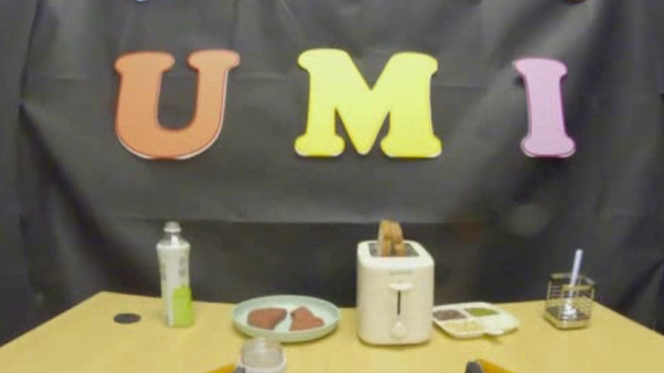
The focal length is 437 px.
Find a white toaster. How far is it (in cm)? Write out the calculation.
Position in the image: (395, 290)
Opposite edges: (357, 292), (434, 292)
Span in the image = 434 - 357 = 77 px
Physical span ≈ 12.4 cm
Depth = focal length * physical span / span in the image = 437 * 12.4 / 77 = 70.4 cm
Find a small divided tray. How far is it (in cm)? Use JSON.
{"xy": [476, 319], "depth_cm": 77.0}
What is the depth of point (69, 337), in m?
0.565
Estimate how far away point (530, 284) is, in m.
1.027
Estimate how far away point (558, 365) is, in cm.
55.7
